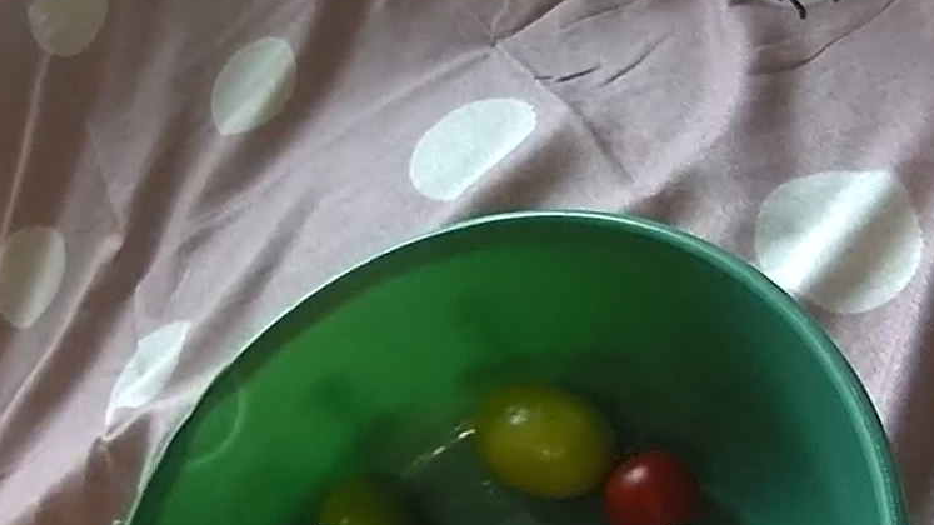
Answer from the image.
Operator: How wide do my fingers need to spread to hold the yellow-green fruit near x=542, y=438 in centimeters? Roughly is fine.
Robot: 4
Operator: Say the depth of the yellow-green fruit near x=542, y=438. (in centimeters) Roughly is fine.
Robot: 22
